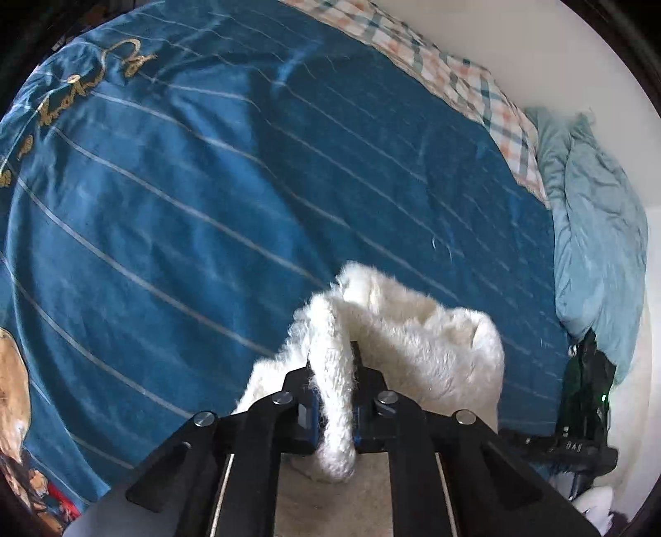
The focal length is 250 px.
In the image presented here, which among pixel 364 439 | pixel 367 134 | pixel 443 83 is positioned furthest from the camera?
pixel 443 83

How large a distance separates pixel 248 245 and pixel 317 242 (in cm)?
6.2

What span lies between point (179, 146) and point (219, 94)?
0.089 metres

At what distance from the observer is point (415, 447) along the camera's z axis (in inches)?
2.16

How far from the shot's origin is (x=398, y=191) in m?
0.295

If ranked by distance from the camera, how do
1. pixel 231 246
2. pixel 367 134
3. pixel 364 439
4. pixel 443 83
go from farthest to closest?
1. pixel 443 83
2. pixel 367 134
3. pixel 231 246
4. pixel 364 439

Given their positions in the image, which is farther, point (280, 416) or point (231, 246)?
point (231, 246)

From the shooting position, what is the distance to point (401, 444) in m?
0.057

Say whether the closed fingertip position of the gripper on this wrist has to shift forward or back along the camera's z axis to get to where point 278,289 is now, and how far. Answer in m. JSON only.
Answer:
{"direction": "forward", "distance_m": 0.074}

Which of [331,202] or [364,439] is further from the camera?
[331,202]

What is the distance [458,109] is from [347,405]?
65.3cm

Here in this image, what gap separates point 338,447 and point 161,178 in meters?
0.236

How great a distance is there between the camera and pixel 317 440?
0.072 metres

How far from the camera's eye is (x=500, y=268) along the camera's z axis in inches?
14.03

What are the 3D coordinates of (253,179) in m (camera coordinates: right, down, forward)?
(-0.073, -0.092, 0.212)

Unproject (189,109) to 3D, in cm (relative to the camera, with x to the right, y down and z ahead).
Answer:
(-15.6, -18.5, 19.7)

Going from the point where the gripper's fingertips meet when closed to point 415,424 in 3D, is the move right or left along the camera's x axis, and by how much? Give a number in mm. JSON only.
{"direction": "right", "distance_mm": 25}

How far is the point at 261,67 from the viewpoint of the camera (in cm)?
23.9

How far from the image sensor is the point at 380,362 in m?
0.130

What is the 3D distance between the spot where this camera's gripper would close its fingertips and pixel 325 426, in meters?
0.056

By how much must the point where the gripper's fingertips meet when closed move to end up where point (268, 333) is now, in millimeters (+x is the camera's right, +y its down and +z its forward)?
(-50, 7, 62)

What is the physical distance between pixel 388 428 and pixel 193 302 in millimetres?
162

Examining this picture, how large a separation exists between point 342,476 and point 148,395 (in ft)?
0.500

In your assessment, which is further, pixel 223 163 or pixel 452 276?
pixel 452 276

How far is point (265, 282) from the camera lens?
0.201m

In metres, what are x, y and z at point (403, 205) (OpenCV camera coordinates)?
(0.086, -0.091, 0.293)

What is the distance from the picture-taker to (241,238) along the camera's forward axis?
19.9cm
